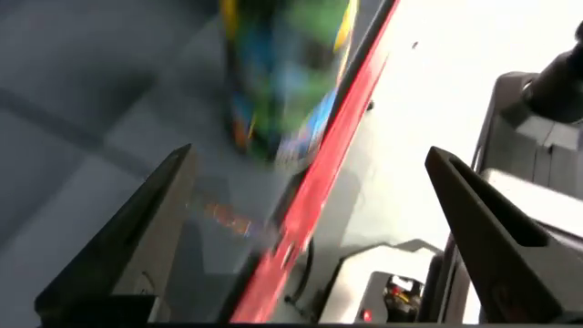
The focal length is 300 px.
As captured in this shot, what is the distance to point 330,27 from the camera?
0.127 meters

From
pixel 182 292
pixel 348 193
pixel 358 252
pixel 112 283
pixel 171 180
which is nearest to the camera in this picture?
pixel 112 283

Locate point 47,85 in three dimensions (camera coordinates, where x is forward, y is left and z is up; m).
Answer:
(0.235, 0.190, 0.068)

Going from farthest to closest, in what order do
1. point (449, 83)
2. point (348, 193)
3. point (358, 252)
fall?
point (449, 83), point (348, 193), point (358, 252)

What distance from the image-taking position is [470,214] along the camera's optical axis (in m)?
0.100

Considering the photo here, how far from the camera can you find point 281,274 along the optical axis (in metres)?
0.215

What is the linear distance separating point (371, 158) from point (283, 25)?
4.185 feet

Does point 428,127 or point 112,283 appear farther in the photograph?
point 428,127

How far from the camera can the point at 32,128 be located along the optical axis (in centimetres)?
21.9

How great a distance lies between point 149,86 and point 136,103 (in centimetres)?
1.9

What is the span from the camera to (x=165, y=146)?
223 millimetres

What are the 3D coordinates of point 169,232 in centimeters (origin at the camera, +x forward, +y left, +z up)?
(10.1, 4.0, -2.0)

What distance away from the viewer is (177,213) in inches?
4.24

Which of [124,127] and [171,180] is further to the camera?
[124,127]

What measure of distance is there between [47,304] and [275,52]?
0.116m

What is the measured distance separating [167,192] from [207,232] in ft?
0.347

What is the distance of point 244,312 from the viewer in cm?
18.6

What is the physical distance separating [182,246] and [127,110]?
0.383 feet

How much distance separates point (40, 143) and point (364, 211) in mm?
1144

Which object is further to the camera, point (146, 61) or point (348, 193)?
point (348, 193)

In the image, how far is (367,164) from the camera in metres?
1.329

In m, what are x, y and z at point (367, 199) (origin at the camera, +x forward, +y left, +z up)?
(1.261, -0.322, -0.115)

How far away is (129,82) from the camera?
0.242 metres
